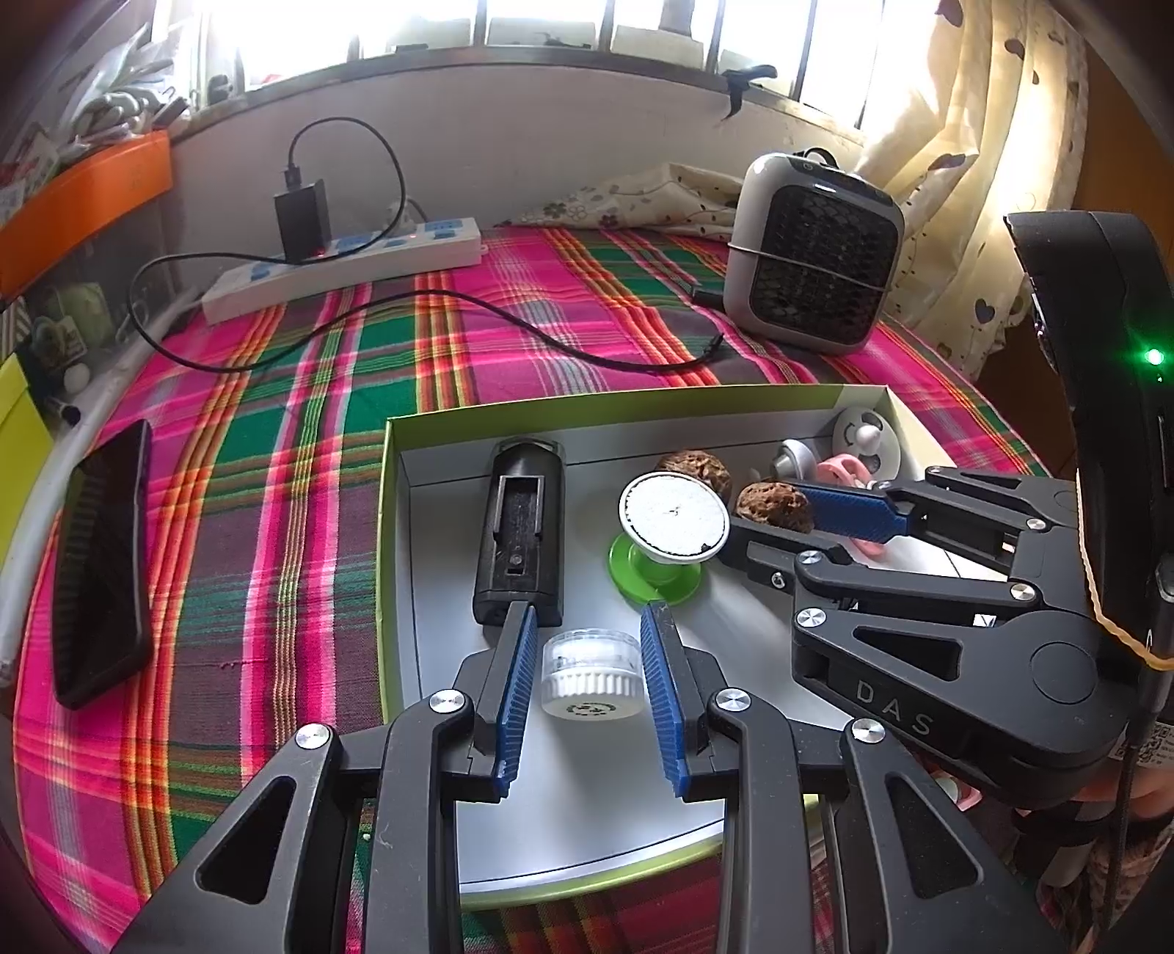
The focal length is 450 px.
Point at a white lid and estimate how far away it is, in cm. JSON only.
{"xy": [591, 676], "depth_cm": 10.2}
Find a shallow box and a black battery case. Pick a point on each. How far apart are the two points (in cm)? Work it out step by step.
Shallow box: at (389, 514), depth ≈ 12.8 cm
Black battery case: at (522, 529), depth ≈ 13.6 cm
Gap across the image ≈ 4.0 cm
Depth gap = 13.6 - 12.8 = 0.8 cm
Straight-line distance = sqrt(gap across the image^2 + depth gap^2) = sqrt(4.0^2 + 0.8^2) = 4.1 cm
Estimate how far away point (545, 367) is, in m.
0.225
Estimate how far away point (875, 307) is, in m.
0.244
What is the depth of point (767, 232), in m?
0.227
